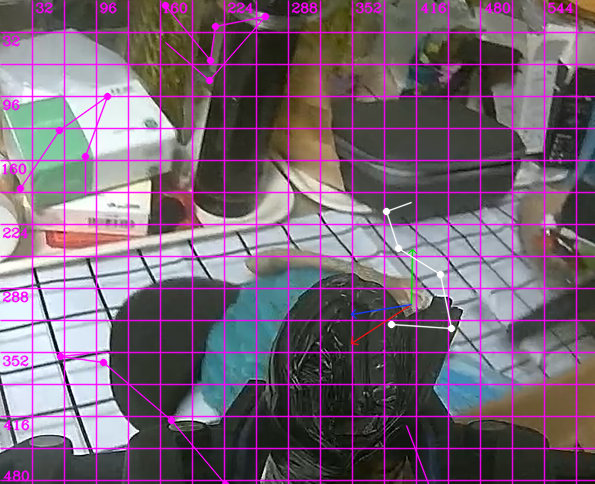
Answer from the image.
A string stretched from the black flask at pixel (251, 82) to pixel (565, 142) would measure 48 cm.
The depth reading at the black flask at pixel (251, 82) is 52 cm.
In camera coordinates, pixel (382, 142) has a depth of 62 cm.
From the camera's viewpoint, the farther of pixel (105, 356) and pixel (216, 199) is pixel (216, 199).
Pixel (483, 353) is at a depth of 52 cm.
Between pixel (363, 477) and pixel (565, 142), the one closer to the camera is pixel (363, 477).
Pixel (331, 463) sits 12 cm from the camera.
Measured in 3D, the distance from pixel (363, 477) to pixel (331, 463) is 1 cm.
